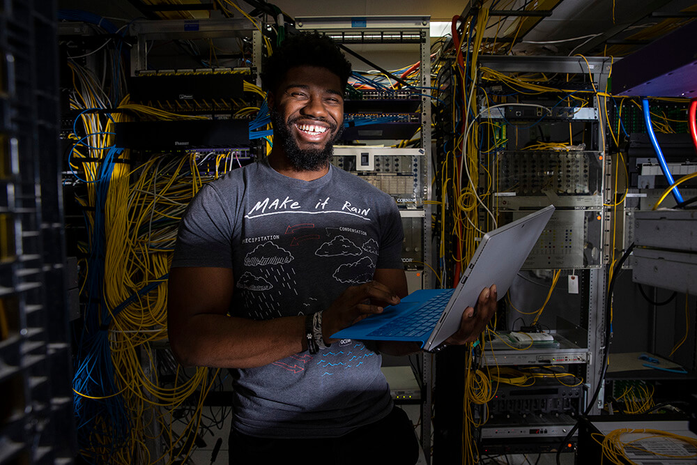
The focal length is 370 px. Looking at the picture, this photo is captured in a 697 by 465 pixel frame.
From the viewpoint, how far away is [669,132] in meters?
2.33

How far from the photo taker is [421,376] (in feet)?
7.32

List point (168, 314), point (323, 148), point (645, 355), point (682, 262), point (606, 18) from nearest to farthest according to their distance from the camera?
point (682, 262), point (168, 314), point (323, 148), point (645, 355), point (606, 18)

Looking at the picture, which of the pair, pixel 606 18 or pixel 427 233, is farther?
pixel 606 18

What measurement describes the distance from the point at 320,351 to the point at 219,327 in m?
0.29

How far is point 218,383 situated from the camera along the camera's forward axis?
9.66 feet

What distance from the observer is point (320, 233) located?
1100 millimetres

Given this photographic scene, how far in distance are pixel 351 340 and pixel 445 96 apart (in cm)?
175

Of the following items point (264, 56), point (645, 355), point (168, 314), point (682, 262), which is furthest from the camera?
point (645, 355)

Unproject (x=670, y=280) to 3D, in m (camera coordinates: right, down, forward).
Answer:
(0.69, 0.10, 0.79)

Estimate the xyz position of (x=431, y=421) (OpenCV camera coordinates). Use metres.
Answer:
(0.49, 1.13, 2.20)

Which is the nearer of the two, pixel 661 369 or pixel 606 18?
pixel 661 369

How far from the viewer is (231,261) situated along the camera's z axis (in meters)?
1.04

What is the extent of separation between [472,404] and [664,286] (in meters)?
1.52

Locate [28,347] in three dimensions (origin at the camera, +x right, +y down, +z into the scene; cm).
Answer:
(-22, 8, 25)

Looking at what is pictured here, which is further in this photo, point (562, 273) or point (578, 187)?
point (562, 273)

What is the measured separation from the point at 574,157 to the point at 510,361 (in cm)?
122

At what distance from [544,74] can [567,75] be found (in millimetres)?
141

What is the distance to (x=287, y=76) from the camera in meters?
1.20

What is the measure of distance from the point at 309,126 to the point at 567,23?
2.98 m

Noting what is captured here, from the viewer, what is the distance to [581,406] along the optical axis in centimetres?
215

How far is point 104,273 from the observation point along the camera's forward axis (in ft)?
6.28

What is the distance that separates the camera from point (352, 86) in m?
2.11
